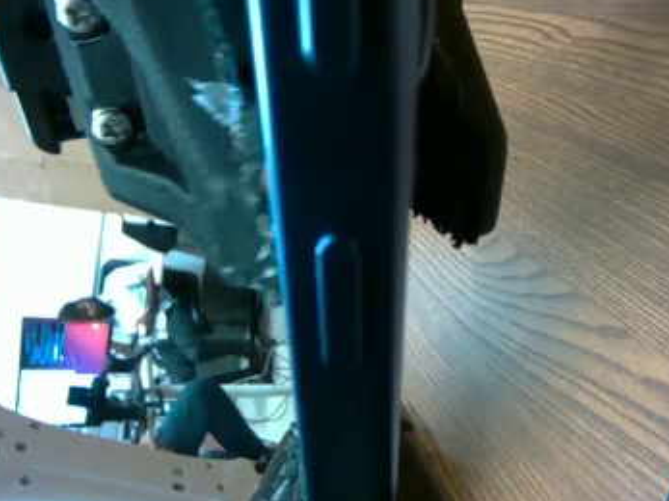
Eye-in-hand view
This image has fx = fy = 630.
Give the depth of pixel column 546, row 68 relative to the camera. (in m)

0.428 metres.

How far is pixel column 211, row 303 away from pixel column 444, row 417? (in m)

Close to 3.003 metres.

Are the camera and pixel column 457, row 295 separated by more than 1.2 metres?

no

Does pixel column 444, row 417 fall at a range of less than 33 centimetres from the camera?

no

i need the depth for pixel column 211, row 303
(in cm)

I'd say 341.4 centimetres.

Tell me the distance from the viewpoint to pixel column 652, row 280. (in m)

It's roughly 0.327 metres from the lens.

